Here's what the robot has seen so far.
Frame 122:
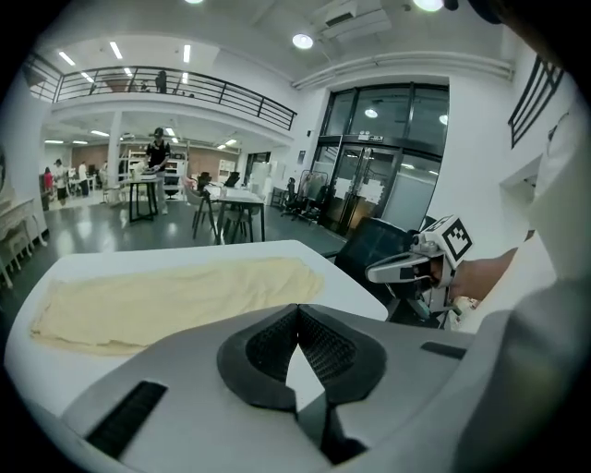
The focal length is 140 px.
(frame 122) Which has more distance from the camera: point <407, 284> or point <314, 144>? point <314, 144>
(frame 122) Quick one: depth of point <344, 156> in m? 3.51m
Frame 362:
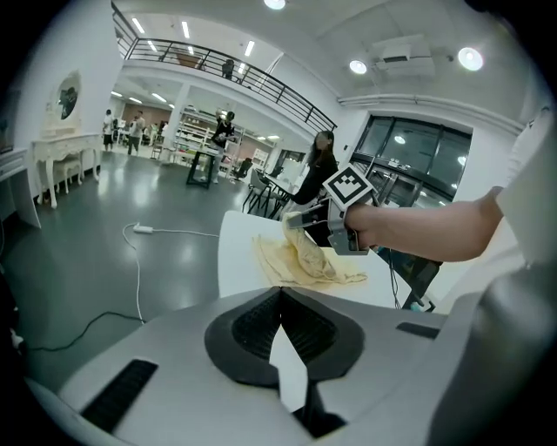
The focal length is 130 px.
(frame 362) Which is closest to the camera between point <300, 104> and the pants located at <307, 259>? the pants located at <307, 259>
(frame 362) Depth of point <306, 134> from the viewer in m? 4.34m
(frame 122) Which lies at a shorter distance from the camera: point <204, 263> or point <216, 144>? point <204, 263>
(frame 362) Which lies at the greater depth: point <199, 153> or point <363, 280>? point <199, 153>
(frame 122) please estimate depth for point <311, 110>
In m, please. 3.80m
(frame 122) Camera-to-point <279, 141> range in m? 4.42m
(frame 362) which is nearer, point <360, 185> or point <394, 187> point <360, 185>
